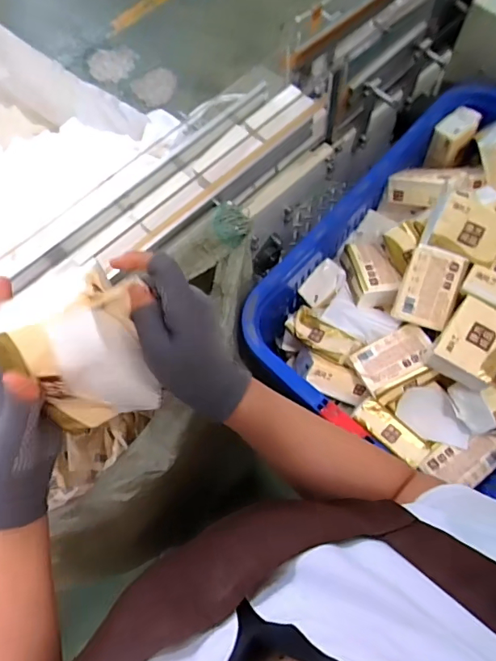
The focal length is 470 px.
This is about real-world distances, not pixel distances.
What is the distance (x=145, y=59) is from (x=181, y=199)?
5.645ft

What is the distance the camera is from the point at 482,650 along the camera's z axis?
213mm

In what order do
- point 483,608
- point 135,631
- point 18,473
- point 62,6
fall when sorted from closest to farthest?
point 483,608
point 135,631
point 18,473
point 62,6

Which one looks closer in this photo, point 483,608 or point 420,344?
point 483,608

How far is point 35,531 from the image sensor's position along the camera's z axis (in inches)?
15.22

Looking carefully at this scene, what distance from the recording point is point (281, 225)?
972 mm

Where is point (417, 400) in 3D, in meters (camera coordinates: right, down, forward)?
(0.278, 0.115, 0.778)

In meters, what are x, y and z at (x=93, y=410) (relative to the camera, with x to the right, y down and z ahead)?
(-0.128, 0.066, 0.391)

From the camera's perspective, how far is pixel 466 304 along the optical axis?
73.9 cm

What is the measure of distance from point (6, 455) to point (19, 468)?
14mm

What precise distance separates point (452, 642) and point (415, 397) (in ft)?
1.92

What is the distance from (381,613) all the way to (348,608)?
0.060 ft

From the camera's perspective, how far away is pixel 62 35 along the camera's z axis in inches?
87.82

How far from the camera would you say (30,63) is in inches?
52.68

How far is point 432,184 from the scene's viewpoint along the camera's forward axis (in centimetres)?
83.6

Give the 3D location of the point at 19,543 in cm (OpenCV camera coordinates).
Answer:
(-17.8, 16.6, 37.0)

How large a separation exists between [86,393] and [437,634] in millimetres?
274

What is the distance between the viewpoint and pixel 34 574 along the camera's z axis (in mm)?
381

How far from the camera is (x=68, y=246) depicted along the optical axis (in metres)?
0.77

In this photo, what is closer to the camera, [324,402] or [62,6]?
[324,402]

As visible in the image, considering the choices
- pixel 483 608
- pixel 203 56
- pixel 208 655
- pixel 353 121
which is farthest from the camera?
pixel 203 56

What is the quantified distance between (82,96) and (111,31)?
110.0 cm
